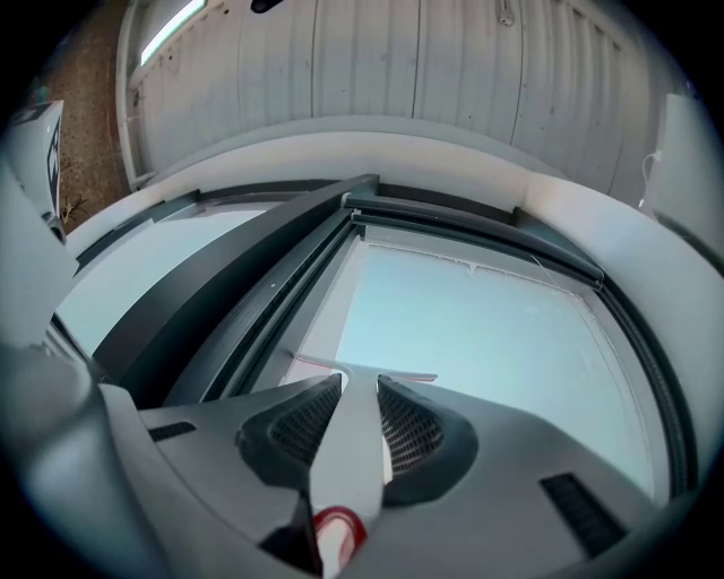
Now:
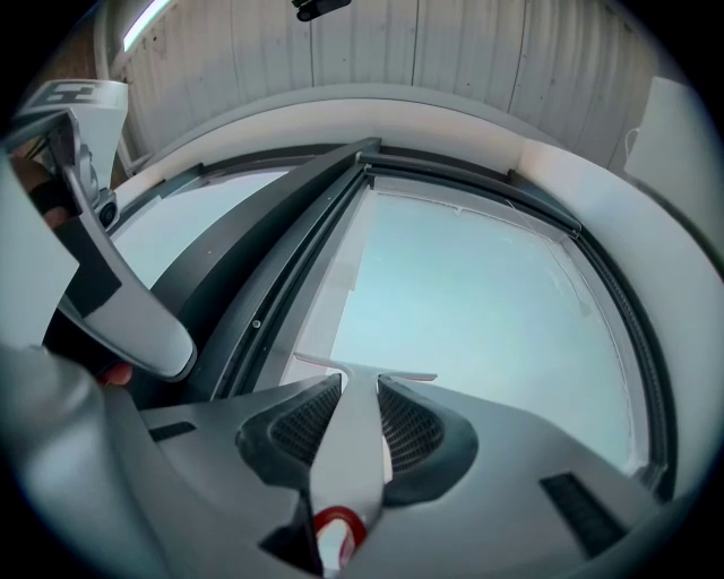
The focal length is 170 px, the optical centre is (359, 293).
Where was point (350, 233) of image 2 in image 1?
[318, 318]
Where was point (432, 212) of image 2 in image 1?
[437, 273]
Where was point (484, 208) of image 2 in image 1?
[499, 264]
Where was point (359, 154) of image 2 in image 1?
[346, 196]
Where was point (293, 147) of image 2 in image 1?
[287, 181]
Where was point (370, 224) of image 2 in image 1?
[350, 300]
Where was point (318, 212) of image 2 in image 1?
[243, 318]
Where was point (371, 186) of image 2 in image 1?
[361, 236]
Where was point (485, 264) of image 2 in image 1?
[509, 361]
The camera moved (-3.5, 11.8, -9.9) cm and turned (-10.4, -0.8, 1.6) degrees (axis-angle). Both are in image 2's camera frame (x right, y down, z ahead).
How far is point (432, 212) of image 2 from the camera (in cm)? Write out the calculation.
Match in image 1: (437, 273)
Lens distortion: too large to triangulate
Estimated depth ≈ 43.1 cm
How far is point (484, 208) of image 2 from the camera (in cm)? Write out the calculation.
Match in image 1: (499, 264)
Lens distortion: too large to triangulate
Estimated depth ≈ 43.1 cm
